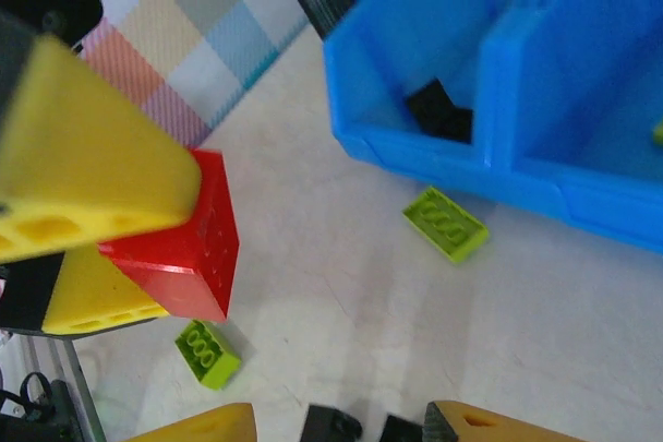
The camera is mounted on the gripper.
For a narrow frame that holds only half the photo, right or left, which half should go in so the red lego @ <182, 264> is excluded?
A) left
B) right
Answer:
B
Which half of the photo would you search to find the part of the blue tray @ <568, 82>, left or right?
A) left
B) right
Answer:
B
